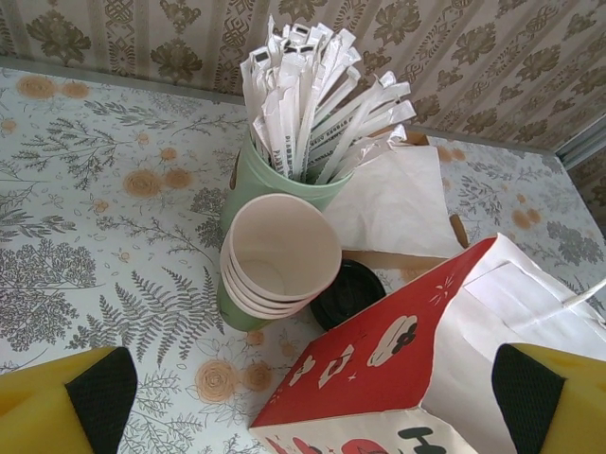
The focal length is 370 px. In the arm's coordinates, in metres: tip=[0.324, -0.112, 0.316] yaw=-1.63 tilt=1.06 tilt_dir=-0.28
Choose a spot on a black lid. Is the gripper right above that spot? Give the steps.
Black lid: at (356, 288)
Spot straight below the gripper: (195, 433)
Error right in the image ≈ 0.163 m
Error up in the image ≈ 0.155 m
Image right, in the arm's axes = (cos(yaw), sin(yaw)) = (cos(-1.63), sin(-1.63)) = (-0.059, -0.998)
Image up, in the arm's axes = (-sin(yaw), cos(yaw)) = (0.998, -0.059)
Move = error right · image right + error up · image up = 0.163 · (-0.059, -0.998) + 0.155 · (0.998, -0.059) = (0.145, -0.172) m
Goal = tip + move = (0.324, -0.112) + (0.145, -0.172) = (0.469, -0.284) m
Distance to move = √(0.145² + (-0.172)²) = 0.225 m
Lined up (within 0.02 m)? 0.225 ≥ 0.02, so no
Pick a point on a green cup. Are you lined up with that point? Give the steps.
Green cup: at (256, 179)
Spot straight below the gripper: (195, 433)
Error right in the image ≈ 0.011 m
Error up in the image ≈ 0.191 m
Image right, in the arm's axes = (cos(yaw), sin(yaw)) = (cos(-1.63), sin(-1.63)) = (-0.059, -0.998)
Image up, in the arm's axes = (-sin(yaw), cos(yaw)) = (0.998, -0.059)
Move = error right · image right + error up · image up = 0.011 · (-0.059, -0.998) + 0.191 · (0.998, -0.059) = (0.190, -0.022) m
Goal = tip + move = (0.324, -0.112) + (0.190, -0.022) = (0.514, -0.134) m
Distance to move = √(0.190² + (-0.022)²) = 0.191 m
Lined up (within 0.02 m)? 0.191 ≥ 0.02, so no
